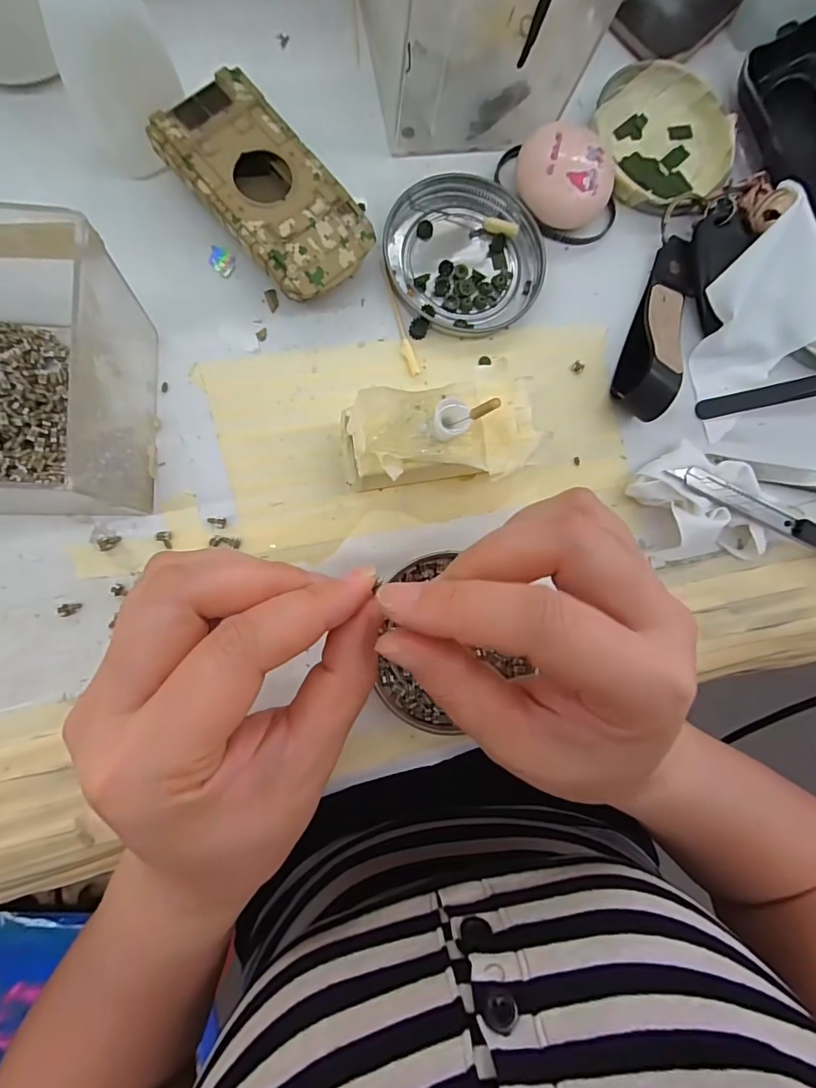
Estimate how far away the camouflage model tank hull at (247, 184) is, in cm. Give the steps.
Edges: (187, 98), (347, 279)
Real span ~ 11.0 cm
Span in the image = sqrt((347 - 187)**2 + (279 - 98)**2) = 242 px
Focal length ~ 480 px
Distance from the camera = focal length * real span / span in the image = 480 * 11.0 / 242 = 21.8 cm
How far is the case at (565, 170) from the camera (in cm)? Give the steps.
Edges: (564, 122), (564, 231)
Real span ~ 5.5 cm
Span in the image = 231 - 122 = 109 px
Distance from the camera = focal length * real span / span in the image = 480 * 5.5 / 109 = 24.2 cm
